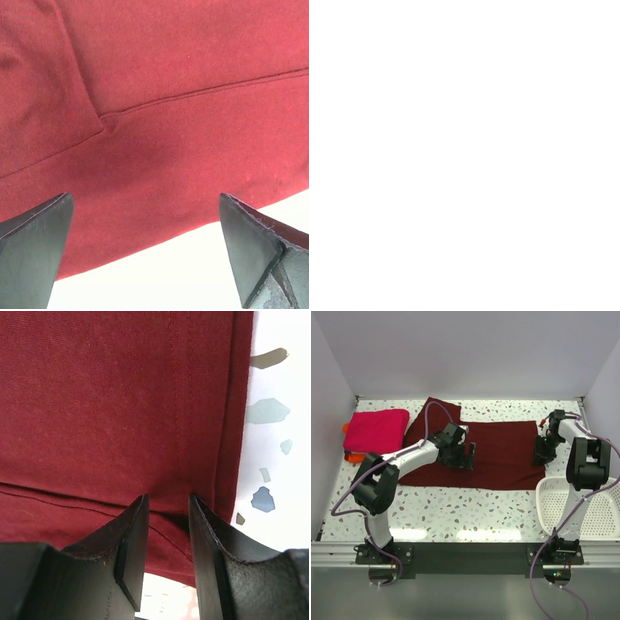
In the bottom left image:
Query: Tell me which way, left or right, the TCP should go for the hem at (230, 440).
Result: right
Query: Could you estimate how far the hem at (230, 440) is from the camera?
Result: ~11.0 centimeters
